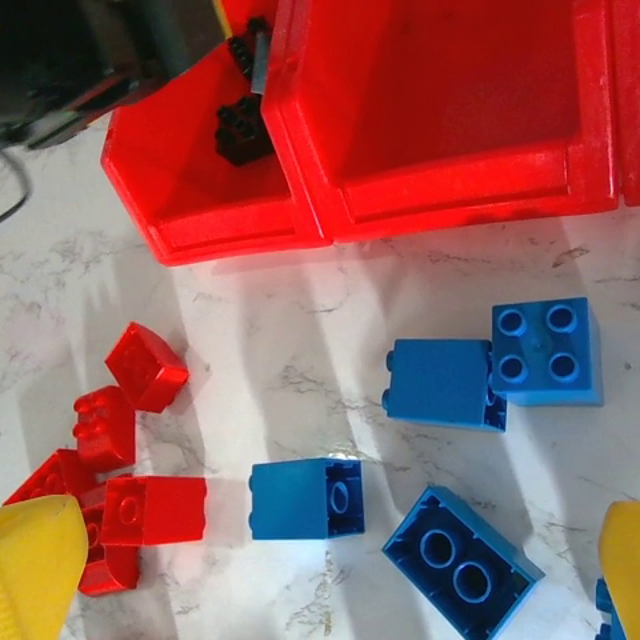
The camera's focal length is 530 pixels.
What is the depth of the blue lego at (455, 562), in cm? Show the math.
Real size ≈ 4.8 cm
Edges: (405, 519), (513, 612)
Size in pixels = √((513 − 405)² + (612 − 519)²) = 143 px
Depth = focal length × real size ÷ size in pixels = 530 × 4.8 ÷ 143 = 17.8 cm
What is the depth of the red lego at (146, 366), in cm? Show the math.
Real size ≈ 3.6 cm
Edges: (123, 391), (168, 345)
Size in pixels = √((168 − 123)² + (391 − 345)²) = 64 px
Depth = focal length × real size ÷ size in pixels = 530 × 3.6 ÷ 64 = 29.8 cm
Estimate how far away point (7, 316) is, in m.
0.448
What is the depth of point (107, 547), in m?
0.279
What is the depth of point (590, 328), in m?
0.170
